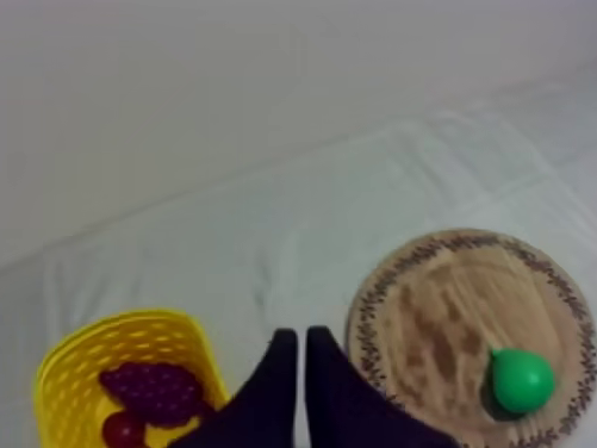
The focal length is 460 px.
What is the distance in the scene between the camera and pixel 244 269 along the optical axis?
61.1cm

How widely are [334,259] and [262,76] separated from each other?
10.51 inches

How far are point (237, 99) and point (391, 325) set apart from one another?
36.4cm

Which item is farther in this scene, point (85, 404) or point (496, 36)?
point (496, 36)

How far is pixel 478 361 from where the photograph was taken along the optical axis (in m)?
0.49

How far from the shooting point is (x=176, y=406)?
444 mm

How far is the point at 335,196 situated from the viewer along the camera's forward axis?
68.2 cm

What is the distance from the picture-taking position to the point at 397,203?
66.6cm

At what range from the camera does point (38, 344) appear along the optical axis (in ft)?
1.78

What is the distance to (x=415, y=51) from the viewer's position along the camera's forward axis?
67.9 centimetres

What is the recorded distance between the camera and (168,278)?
24.03 inches

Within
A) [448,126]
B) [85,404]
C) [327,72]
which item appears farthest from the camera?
[448,126]

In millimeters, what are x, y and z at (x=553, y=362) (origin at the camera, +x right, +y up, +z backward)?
(305, -165, -472)

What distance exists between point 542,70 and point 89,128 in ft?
2.79

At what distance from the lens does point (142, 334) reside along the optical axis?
45.4cm

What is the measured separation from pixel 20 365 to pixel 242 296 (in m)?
0.33

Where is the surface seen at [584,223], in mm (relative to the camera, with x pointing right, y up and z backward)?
(432, 2, -600)

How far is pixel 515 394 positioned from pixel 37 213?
67.2 cm

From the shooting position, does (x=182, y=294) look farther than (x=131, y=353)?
Yes

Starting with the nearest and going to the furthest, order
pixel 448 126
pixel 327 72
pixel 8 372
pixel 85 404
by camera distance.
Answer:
pixel 85 404
pixel 8 372
pixel 327 72
pixel 448 126

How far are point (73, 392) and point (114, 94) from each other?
36.4 centimetres

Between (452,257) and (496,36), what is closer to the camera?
(452,257)

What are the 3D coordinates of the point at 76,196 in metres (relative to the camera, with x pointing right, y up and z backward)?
(-0.321, 0.041, -0.614)
